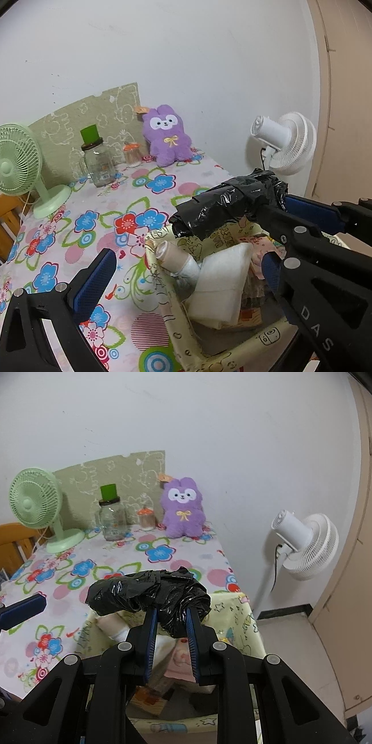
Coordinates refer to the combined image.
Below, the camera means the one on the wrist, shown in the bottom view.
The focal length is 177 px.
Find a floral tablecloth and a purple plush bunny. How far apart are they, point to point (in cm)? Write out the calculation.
Floral tablecloth: at (103, 572), depth ≈ 42.3 cm
Purple plush bunny: at (182, 508), depth ≈ 52.2 cm
Gap across the image ≈ 28.3 cm
Depth gap = 52.2 - 42.3 = 9.9 cm
Distance = sqrt(gap across the image^2 + depth gap^2) = sqrt(28.3^2 + 9.9^2) = 30.0 cm
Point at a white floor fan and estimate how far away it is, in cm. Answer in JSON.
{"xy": [307, 543], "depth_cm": 49.2}
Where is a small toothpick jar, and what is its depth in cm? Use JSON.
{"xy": [146, 519], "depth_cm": 58.7}
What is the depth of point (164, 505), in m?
0.55
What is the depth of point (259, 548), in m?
0.74
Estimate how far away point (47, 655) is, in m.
0.23
